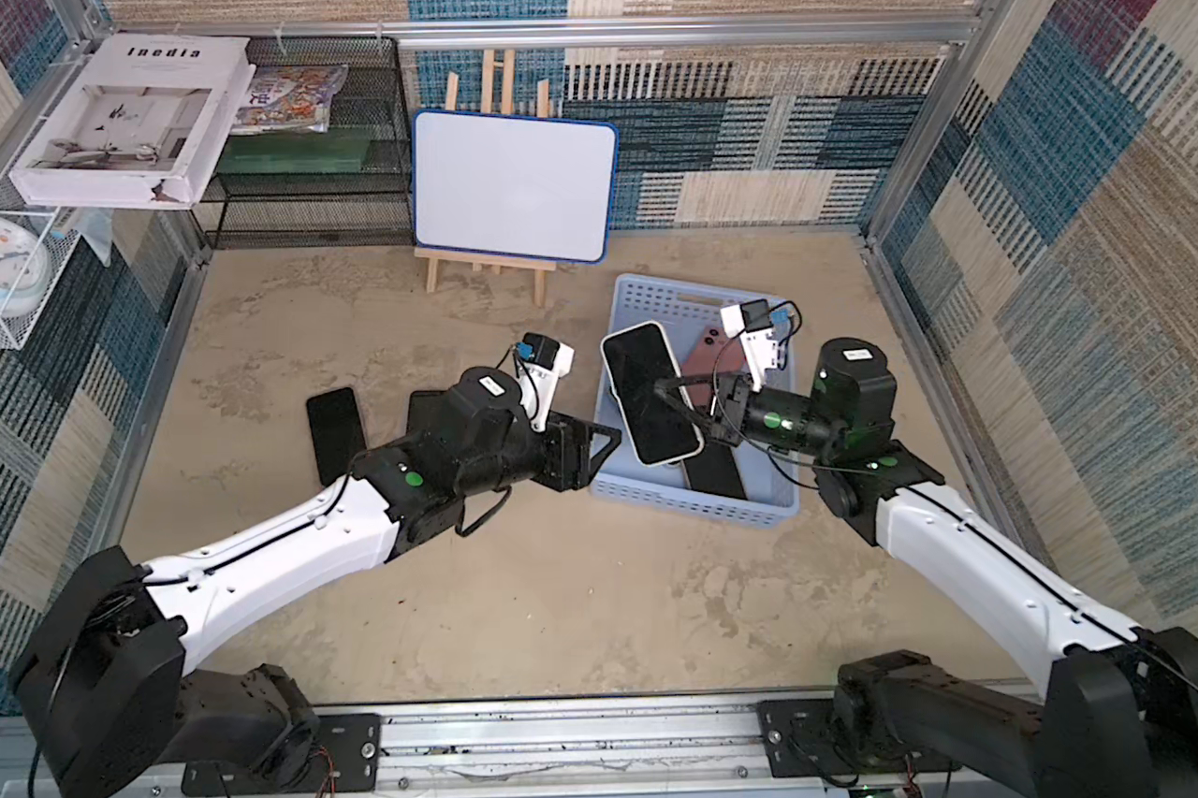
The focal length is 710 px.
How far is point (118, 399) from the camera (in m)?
1.026
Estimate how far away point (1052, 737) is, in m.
0.434
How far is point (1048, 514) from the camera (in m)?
0.892
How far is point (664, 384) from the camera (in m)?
0.765
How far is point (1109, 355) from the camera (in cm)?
78.9
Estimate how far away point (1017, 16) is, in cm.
92.0
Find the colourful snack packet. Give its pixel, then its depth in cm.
(297, 99), 85.8 cm
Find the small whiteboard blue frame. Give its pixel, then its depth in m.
(537, 169), 1.392 m
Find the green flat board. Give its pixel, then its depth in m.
(346, 151), 1.029 m
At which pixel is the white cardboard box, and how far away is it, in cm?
(146, 119), 76.6 cm
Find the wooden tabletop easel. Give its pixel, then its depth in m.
(504, 60), 0.987 m
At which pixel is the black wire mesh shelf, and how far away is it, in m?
(347, 185), 1.170 m
